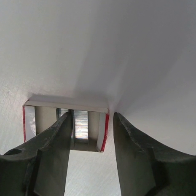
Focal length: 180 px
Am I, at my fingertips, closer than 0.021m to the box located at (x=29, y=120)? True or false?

False.

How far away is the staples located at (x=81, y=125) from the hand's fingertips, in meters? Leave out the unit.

0.012

